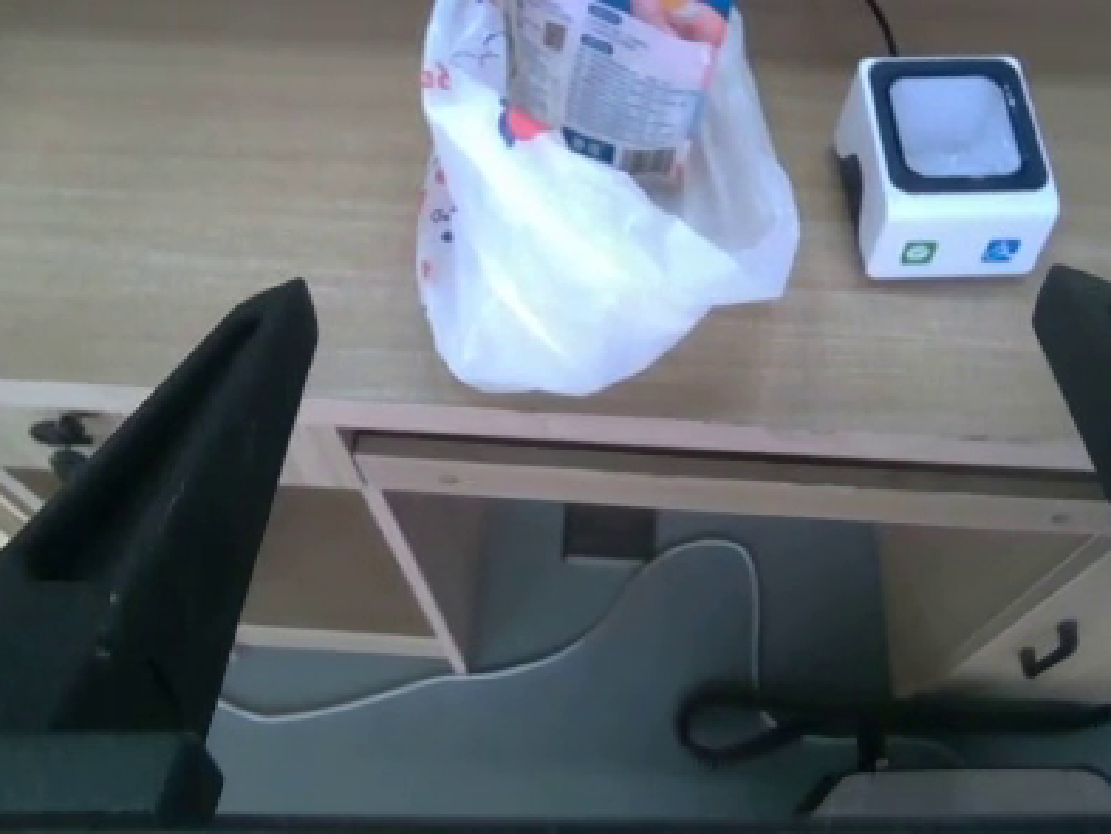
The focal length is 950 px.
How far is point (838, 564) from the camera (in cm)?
110.5
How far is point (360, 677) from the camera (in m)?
1.048
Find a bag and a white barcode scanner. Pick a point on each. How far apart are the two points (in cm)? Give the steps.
Bag: at (575, 261), depth ≈ 37.5 cm
White barcode scanner: at (939, 142), depth ≈ 47.0 cm
Offset in the image plane ≈ 19.6 cm
Depth offset = 47.0 - 37.5 = 9.5 cm
Straight-line distance = sqrt(offset in the image plane^2 + depth offset^2) = sqrt(19.6^2 + 9.5^2) = 21.8 cm
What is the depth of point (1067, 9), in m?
0.616
